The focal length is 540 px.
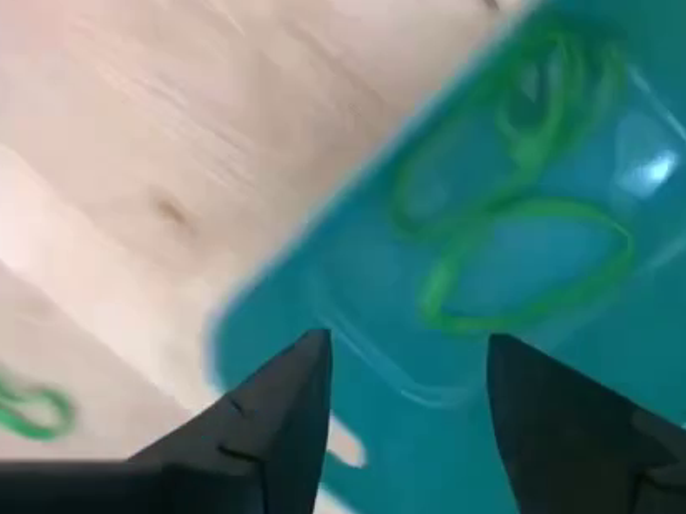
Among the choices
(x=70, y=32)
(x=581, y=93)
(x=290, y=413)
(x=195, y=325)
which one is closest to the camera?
(x=290, y=413)

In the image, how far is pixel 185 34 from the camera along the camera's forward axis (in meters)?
0.18

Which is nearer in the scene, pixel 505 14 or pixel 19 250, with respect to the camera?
pixel 505 14

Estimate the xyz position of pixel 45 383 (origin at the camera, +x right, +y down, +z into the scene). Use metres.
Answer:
(-0.135, 0.058, 0.250)

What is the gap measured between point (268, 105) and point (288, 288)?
0.06 meters

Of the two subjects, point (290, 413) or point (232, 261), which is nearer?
point (290, 413)

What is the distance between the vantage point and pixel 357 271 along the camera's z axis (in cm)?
19.5

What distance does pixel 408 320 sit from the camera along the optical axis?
0.20 metres

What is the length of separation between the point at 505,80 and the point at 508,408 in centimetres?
10.3

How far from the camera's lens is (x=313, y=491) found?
8.7cm

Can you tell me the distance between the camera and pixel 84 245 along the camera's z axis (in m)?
0.22

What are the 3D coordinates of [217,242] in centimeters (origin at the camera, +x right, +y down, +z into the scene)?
(-4.7, -0.6, 20.5)

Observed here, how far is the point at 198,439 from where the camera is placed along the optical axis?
62 mm

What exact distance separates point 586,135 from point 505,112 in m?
0.03

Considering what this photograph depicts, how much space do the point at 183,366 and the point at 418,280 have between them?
0.11m

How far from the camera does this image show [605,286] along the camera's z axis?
17.6cm

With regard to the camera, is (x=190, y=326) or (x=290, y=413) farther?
(x=190, y=326)

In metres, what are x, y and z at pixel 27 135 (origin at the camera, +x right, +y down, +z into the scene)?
(-0.117, -0.045, 0.204)

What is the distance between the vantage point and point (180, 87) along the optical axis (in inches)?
7.30

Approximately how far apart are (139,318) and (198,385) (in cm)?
3.8

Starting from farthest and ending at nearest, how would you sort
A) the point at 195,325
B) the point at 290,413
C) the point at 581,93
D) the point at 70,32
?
the point at 195,325 > the point at 70,32 > the point at 581,93 > the point at 290,413

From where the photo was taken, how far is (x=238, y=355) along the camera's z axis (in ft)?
0.52

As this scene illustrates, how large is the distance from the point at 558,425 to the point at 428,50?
126 mm
